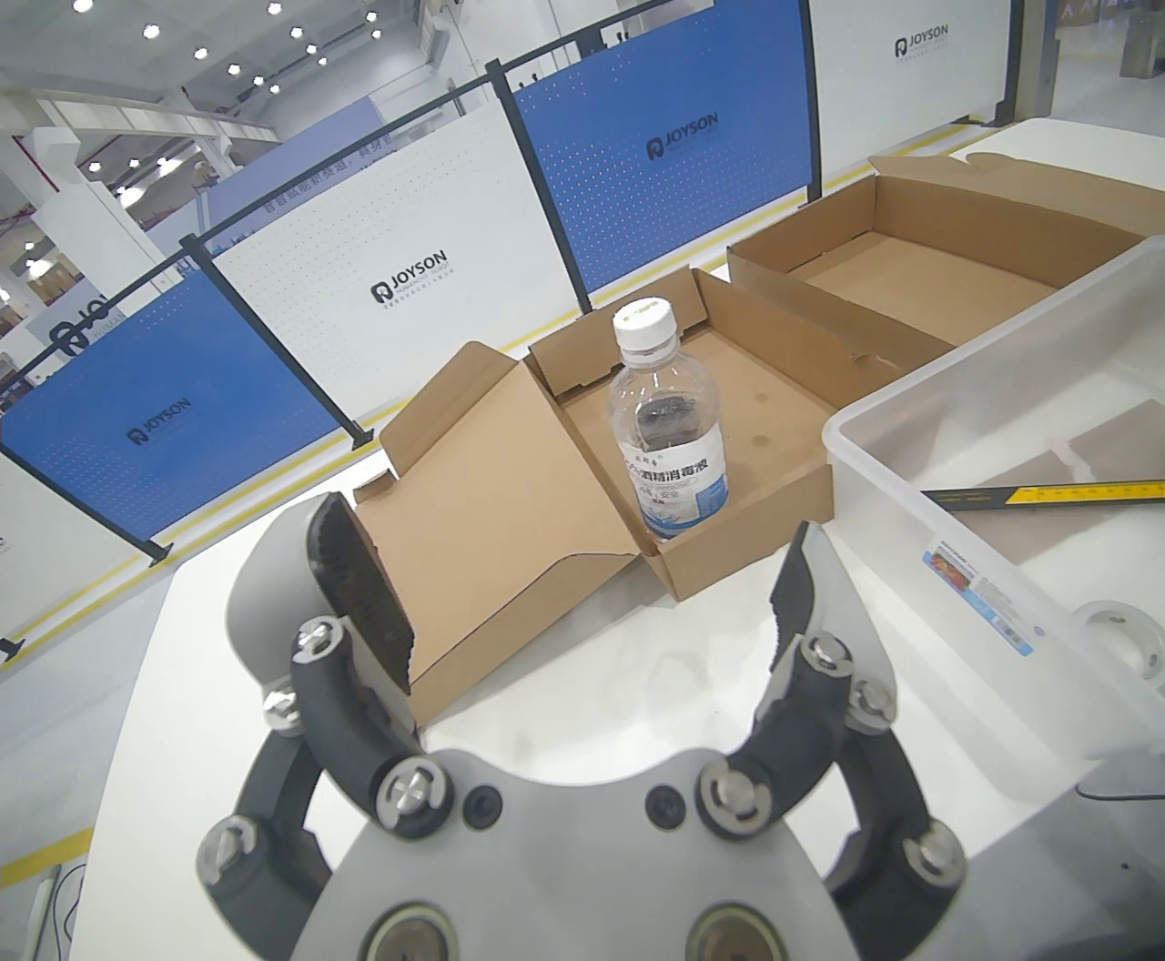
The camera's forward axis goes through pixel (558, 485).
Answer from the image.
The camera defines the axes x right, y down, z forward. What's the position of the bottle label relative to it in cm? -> (6.6, -0.8, 26.8)
